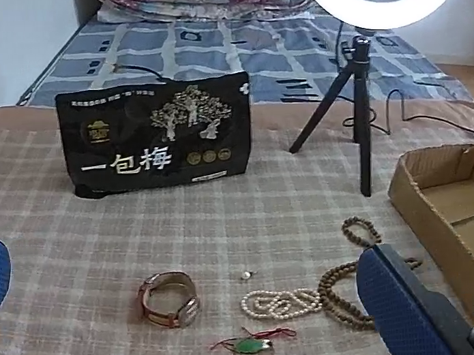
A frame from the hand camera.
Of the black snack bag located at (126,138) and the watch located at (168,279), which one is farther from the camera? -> The black snack bag, by depth.
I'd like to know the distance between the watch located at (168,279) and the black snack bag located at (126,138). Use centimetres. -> The distance is about 18.1 centimetres.
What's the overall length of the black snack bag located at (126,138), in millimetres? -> It measures roughly 233 millimetres.
